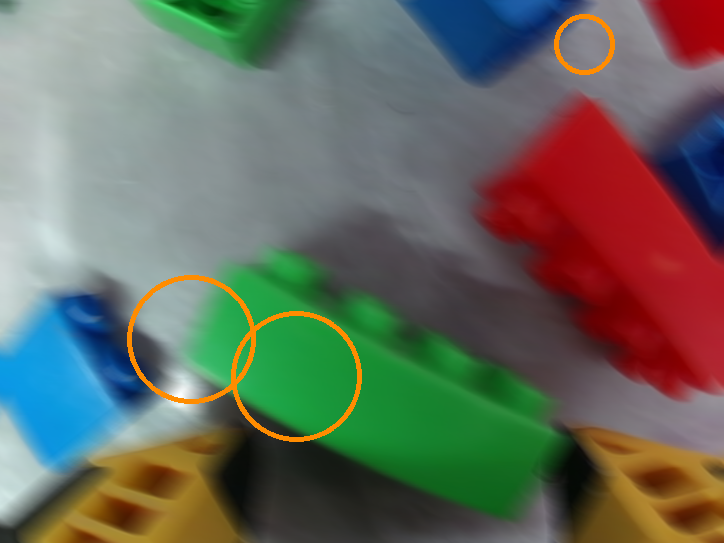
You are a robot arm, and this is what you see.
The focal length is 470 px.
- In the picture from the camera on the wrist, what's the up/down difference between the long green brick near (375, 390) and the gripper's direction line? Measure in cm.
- The end-effector-frame vertical offset from the gripper line to the long green brick near (375, 390) comes out to 2.8cm up.
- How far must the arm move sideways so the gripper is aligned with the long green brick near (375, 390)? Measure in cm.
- Relative to the jaws, the side-to-side position of the long green brick near (375, 390) is 0.7cm to the left.
